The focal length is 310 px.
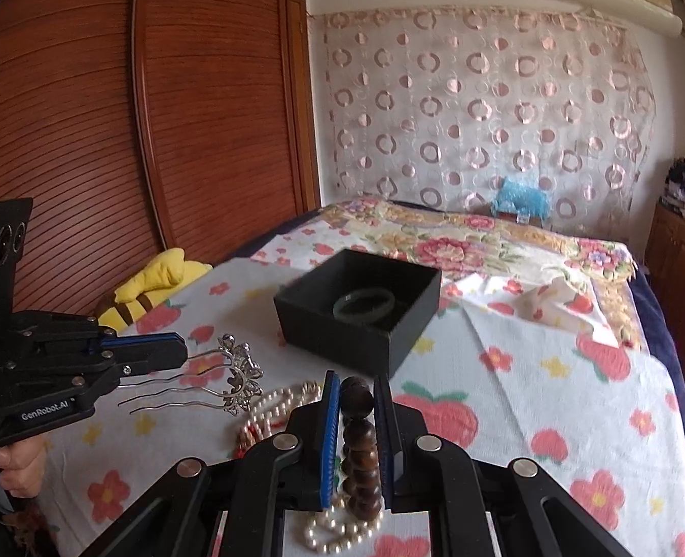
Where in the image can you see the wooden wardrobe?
[105,141]

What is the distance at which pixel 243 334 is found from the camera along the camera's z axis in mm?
348

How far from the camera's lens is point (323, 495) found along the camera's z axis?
6.2 cm

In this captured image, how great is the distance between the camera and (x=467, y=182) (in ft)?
6.289

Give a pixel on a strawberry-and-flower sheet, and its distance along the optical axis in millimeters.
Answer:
(561,410), 207 millimeters

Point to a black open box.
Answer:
(358, 308)

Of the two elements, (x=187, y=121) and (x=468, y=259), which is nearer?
(x=187, y=121)

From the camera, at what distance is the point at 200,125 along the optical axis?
0.894 m

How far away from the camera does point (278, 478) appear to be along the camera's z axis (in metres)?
0.067

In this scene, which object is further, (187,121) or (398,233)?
(398,233)

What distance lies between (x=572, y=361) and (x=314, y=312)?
269mm

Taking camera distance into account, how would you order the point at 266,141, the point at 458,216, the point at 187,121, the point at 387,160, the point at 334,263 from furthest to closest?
the point at 387,160, the point at 458,216, the point at 266,141, the point at 187,121, the point at 334,263

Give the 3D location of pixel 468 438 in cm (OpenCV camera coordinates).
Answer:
(9.8, 12.3, 20.5)

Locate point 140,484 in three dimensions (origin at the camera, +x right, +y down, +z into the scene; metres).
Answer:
(-0.174, 0.166, 0.177)

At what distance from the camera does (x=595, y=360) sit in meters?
0.246

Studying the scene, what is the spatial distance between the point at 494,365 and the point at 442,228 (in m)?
1.110

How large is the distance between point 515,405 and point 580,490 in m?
0.100

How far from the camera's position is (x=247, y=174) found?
115.0 cm

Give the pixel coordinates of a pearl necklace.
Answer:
(282,410)

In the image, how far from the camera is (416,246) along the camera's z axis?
116.5 cm

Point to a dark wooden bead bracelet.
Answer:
[361, 444]

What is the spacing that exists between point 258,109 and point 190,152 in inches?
14.74

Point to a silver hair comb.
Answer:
(237, 377)
